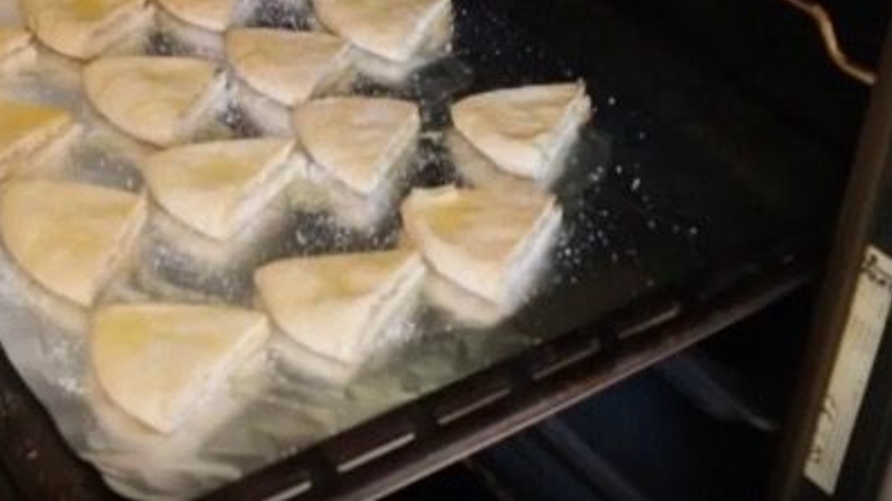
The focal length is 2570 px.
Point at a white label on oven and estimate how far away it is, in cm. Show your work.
Location: (853, 366)
Endpoints: (818, 485), (882, 252)
Apparent size = √((882 − 818)² + (485 − 252)²) = 242 px
True size ≈ 10.2 cm
Distance = focal length × true size / apparent size = 2570 × 10.2 / 242 = 108.3 cm
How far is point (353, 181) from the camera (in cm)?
126.9
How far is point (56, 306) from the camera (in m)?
1.190
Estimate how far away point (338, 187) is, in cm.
127.7
